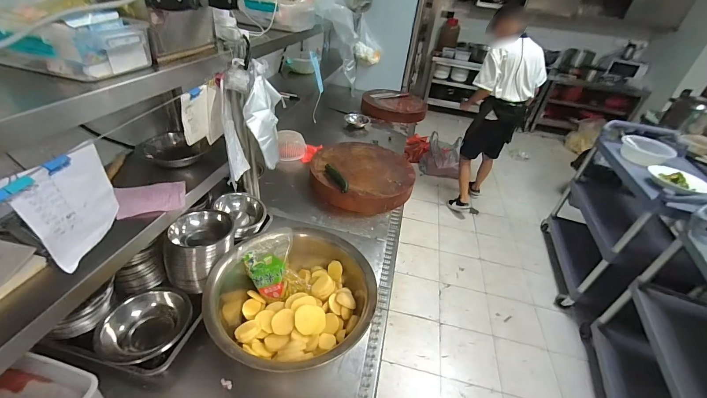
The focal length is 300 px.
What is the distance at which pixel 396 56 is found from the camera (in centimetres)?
247.0

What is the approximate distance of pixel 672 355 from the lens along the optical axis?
1166 millimetres

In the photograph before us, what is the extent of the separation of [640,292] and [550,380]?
23.79 inches

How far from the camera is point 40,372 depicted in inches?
26.21

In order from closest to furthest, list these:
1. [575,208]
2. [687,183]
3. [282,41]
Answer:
[282,41] → [687,183] → [575,208]

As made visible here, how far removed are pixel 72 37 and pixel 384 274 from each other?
70.08 inches

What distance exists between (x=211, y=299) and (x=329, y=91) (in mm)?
2191

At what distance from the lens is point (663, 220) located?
196.5 cm

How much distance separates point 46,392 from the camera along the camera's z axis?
640 mm

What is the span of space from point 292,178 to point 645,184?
1925 mm

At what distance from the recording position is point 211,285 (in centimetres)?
72.4

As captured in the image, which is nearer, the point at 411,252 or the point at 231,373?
the point at 231,373

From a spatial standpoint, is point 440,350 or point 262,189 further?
point 440,350

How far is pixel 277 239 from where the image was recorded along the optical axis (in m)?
0.849

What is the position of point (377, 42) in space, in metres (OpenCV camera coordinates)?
(0.198, -1.264, 2.454)

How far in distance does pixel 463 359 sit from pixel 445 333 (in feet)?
0.488

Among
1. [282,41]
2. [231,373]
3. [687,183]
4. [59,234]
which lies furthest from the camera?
[687,183]

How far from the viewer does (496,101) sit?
7.413ft

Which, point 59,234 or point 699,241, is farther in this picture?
point 699,241

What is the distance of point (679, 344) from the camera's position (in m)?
1.196

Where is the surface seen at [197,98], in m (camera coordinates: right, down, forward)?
(-0.370, -0.237, 0.718)

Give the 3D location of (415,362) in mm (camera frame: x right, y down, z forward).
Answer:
(317, 827, 1540)

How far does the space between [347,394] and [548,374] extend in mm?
1392
